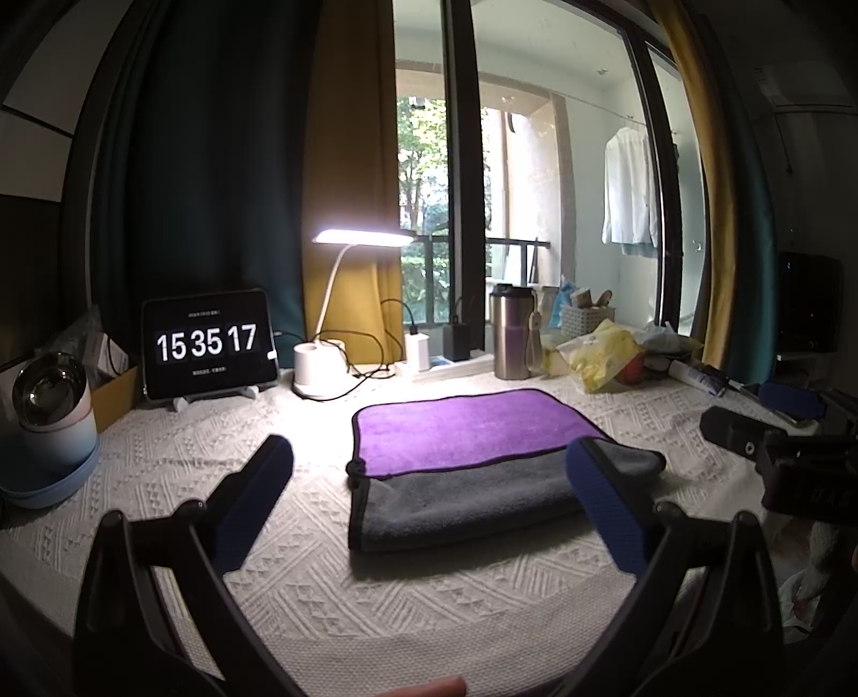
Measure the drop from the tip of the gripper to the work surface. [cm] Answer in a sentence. The drop is 13.2 centimeters.
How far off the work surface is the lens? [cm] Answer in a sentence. The camera is at 20.0 centimeters.
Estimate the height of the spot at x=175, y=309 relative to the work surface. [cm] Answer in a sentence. Its height is 15.2 centimeters.
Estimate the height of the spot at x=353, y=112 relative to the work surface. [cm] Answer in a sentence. Its height is 48.2 centimeters.
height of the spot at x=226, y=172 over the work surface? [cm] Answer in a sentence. Its height is 39.1 centimeters.
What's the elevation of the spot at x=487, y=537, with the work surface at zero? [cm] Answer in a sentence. Its height is 0.0 centimeters.
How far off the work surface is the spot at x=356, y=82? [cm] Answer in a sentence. It's 54.8 centimeters up.
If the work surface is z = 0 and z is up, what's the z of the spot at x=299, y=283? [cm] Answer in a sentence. Its height is 17.1 centimeters.
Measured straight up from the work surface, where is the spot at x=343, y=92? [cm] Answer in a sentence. It's 52.6 centimeters up.
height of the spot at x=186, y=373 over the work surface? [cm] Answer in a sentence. Its height is 5.1 centimeters.
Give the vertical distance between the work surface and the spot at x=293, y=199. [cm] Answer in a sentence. Its height is 32.4 centimeters.
